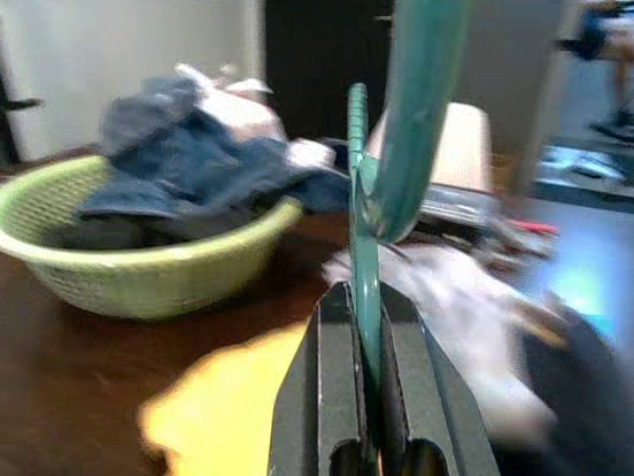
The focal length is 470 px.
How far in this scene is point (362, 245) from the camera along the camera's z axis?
0.095 metres

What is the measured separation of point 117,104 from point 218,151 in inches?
5.06

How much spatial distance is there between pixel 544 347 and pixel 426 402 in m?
0.288

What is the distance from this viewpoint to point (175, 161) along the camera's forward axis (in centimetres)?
52.2

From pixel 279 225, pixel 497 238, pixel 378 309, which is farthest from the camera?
pixel 497 238

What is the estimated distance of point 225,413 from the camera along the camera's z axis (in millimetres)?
303

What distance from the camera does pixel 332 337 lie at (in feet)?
0.266

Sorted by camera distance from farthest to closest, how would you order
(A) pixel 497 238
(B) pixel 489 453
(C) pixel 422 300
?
(A) pixel 497 238, (C) pixel 422 300, (B) pixel 489 453

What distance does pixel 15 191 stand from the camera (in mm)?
496

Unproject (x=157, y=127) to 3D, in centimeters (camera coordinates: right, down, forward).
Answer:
(-17.6, -12.3, 52.2)

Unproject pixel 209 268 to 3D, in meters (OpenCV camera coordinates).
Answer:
(-0.099, 0.028, 0.435)

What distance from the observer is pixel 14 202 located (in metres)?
0.493

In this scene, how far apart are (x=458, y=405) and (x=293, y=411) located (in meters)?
0.025

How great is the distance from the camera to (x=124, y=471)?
31.9 cm

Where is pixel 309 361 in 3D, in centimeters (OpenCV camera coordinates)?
(-0.1, 2.1, 7.9)

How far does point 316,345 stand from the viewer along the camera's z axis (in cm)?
8.1

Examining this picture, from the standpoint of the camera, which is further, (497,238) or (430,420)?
(497,238)

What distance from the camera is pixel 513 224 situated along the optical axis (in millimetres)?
688

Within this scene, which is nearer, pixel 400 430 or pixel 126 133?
pixel 400 430

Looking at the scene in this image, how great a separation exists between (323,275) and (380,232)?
487mm

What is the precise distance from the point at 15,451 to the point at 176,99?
36.5 centimetres

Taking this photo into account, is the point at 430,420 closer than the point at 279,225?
Yes
